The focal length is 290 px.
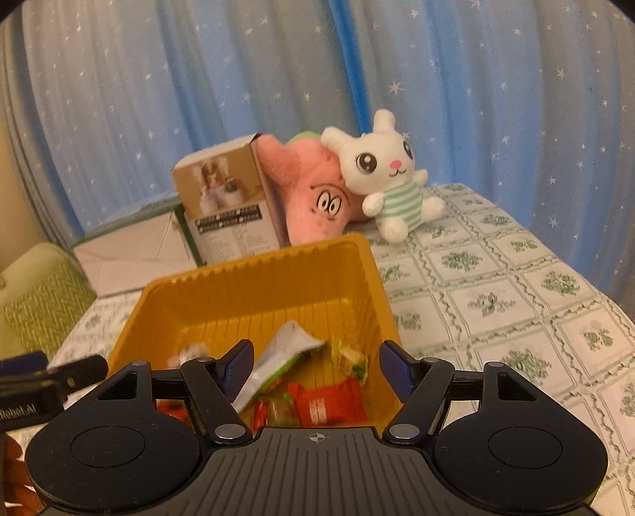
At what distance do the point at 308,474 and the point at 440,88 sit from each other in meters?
0.63

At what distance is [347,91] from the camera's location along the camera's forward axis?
19.75 inches

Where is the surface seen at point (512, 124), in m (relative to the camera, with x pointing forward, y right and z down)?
(0.497, 0.439, -0.338)

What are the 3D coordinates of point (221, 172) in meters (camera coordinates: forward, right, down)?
(0.397, -0.138, -0.148)

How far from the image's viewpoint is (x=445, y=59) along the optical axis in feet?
1.47

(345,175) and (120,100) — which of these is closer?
(345,175)

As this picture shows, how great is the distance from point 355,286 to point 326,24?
50.1cm

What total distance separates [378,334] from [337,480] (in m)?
0.17

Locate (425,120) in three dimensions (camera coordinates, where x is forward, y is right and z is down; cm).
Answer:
(50.7, 21.7, -30.7)

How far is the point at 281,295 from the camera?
0.33 metres

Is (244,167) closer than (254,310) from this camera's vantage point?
No

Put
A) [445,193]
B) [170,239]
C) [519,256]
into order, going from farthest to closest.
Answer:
[445,193] > [170,239] > [519,256]

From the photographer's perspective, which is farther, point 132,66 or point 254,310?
point 132,66

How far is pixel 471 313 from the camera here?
10.80 inches

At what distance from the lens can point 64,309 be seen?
834 millimetres

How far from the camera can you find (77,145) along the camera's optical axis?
774 mm

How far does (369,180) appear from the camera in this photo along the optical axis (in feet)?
1.26

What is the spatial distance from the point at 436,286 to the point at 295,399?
0.20 meters

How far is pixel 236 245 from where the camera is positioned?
0.46 metres

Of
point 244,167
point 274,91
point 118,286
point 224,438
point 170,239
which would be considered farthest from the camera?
point 274,91

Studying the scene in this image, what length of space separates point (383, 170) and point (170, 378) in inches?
14.40

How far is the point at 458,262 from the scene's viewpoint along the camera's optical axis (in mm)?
346

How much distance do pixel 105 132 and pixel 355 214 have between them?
87.4cm
